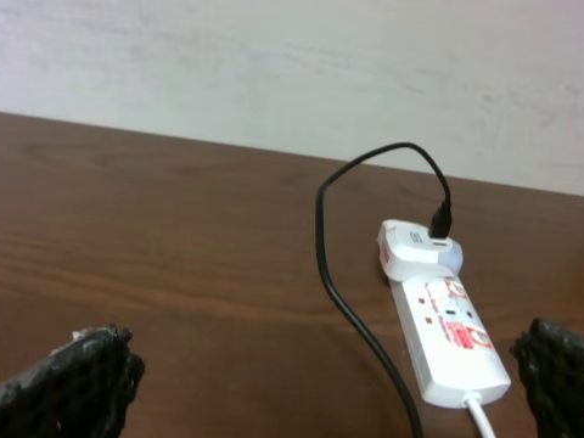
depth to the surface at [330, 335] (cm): 31.3
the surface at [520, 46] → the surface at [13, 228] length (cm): 64.3
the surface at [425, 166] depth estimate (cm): 62.2
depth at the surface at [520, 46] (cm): 52.4
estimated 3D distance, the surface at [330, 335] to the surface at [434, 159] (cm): 40.9
